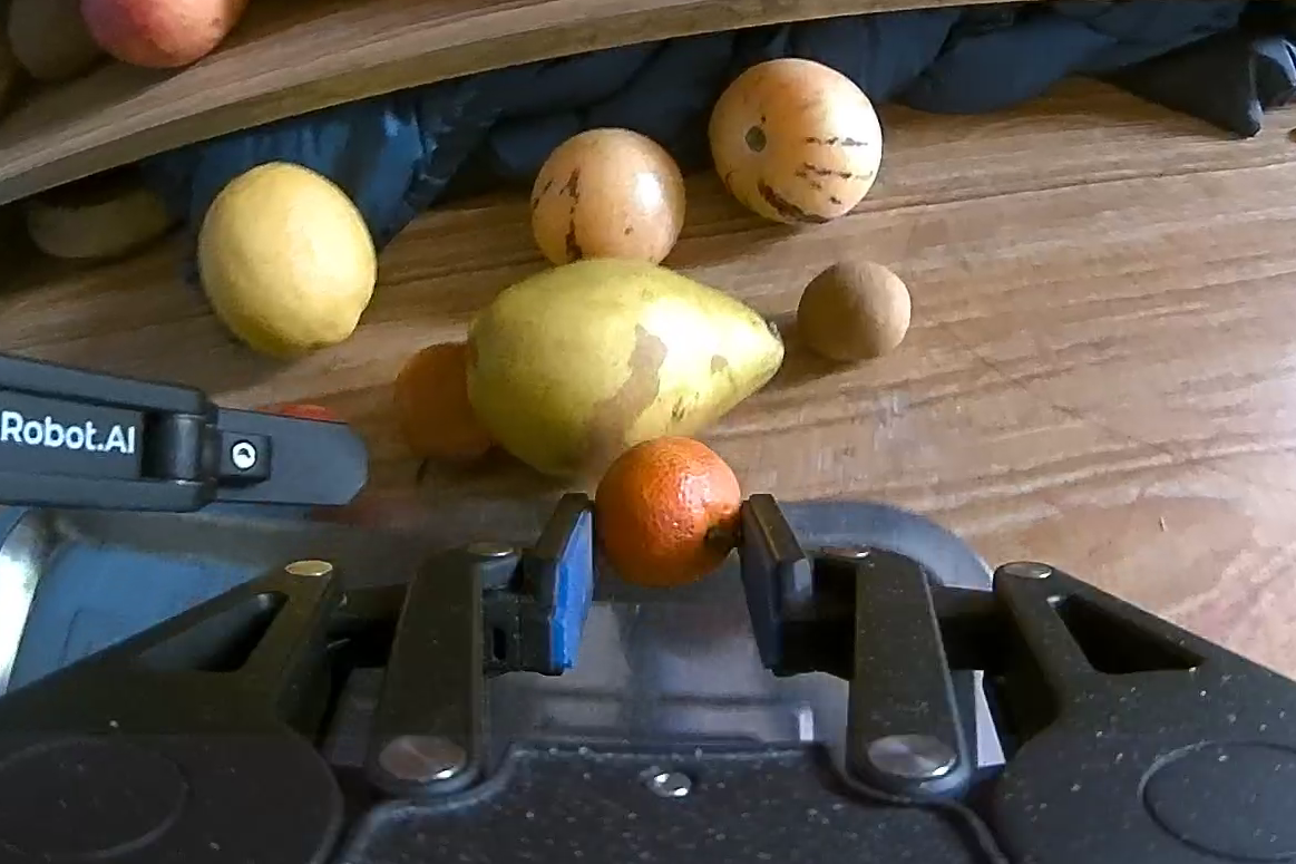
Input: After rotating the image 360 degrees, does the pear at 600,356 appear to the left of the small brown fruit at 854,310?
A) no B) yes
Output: B
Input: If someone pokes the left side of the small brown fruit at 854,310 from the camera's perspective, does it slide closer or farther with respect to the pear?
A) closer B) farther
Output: B
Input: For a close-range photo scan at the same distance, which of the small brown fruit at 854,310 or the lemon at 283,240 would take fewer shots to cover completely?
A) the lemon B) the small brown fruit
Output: B
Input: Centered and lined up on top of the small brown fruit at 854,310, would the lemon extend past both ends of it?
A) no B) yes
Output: B
